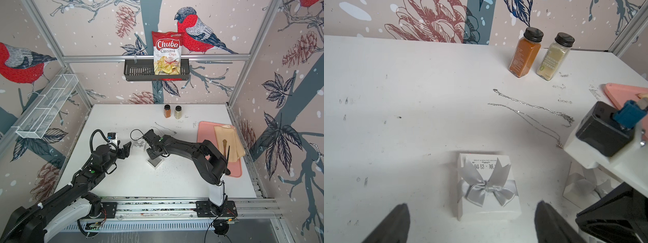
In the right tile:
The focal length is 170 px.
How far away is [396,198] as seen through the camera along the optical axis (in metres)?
0.222

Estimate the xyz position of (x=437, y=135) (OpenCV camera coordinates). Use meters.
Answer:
(-0.085, 0.021, 0.294)

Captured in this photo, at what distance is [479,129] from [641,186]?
227mm

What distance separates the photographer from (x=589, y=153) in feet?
0.513

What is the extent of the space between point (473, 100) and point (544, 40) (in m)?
0.429

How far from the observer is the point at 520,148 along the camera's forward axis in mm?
323

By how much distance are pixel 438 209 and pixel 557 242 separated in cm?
18.6

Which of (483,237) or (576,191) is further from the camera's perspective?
(576,191)

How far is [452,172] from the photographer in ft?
0.863

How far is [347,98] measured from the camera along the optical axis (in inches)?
11.46

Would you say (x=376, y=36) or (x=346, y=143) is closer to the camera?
(x=346, y=143)

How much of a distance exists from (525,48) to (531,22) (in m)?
0.227

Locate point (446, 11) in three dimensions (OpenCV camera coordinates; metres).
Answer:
(-0.112, -0.285, 0.459)

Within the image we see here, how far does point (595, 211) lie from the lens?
0.205 meters

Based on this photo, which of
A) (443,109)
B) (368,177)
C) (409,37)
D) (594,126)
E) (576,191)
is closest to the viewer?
(594,126)

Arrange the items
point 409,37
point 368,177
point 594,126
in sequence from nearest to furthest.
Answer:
1. point 594,126
2. point 368,177
3. point 409,37

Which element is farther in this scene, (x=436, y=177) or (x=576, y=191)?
(x=576, y=191)

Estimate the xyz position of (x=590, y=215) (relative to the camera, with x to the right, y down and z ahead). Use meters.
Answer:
(0.115, 0.097, 0.210)

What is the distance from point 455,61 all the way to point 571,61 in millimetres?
399

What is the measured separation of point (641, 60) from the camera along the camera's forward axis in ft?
2.312

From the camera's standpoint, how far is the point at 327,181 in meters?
0.210

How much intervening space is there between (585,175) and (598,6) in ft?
1.934

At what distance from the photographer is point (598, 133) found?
147 millimetres
